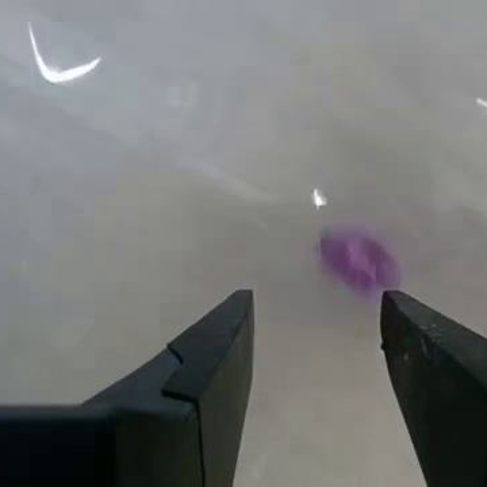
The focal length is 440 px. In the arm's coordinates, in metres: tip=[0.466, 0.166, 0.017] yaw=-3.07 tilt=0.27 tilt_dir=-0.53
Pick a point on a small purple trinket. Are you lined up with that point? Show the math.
Small purple trinket: pixel (360, 263)
Where the gripper would land: (337, 300)
Offset right in the image ≈ 0.007 m
Offset up in the image ≈ 0.011 m
Image right, in the arm's axes = (cos(yaw), sin(yaw)) = (cos(-3.07), sin(-3.07)) = (-0.997, -0.072)
Image up, in the arm's axes = (-sin(yaw), cos(yaw)) = (0.072, -0.997)
Move = offset right * image right + offset up * image up = 0.007 * (-0.997, -0.072) + 0.011 * (0.072, -0.997) = (-0.006, -0.011) m
Goal = tip + move = (0.466, 0.166) + (-0.006, -0.011) = (0.460, 0.155) m
Length of the move = sqrt((-0.006)^2 + (-0.011)^2) = 0.013 m
Lined up (within 0.02 m)? 0.013 < 0.02, so yes
